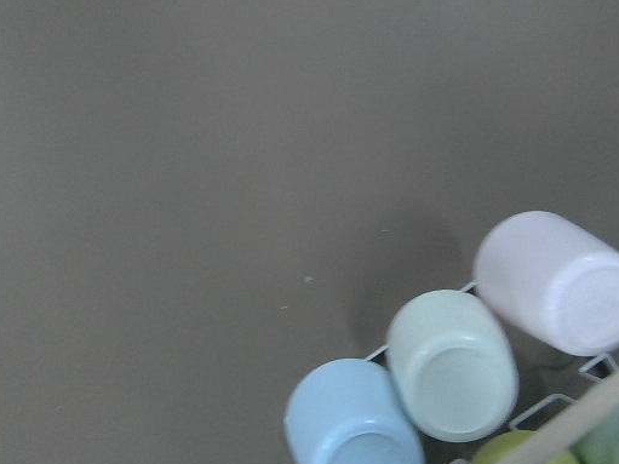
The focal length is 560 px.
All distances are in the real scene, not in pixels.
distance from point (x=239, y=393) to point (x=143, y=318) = 0.09 m
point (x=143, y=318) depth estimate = 0.43 m
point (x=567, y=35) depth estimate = 0.45 m
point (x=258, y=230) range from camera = 0.44 m
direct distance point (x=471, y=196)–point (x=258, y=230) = 0.17 m
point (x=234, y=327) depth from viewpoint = 0.43 m
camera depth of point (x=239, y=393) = 0.43 m
